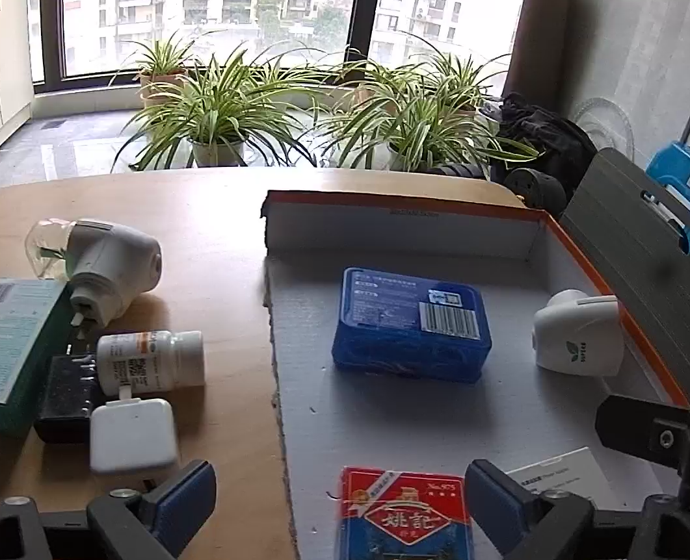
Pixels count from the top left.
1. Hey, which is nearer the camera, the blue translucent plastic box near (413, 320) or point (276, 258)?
The blue translucent plastic box near (413, 320).
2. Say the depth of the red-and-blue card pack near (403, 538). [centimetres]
Approximately 17.1 cm.
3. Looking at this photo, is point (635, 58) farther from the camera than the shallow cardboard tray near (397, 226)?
Yes.
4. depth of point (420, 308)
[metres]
Approximately 0.265 m.
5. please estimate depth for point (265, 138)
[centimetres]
Approximately 117.2 cm.
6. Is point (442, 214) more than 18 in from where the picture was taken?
No.
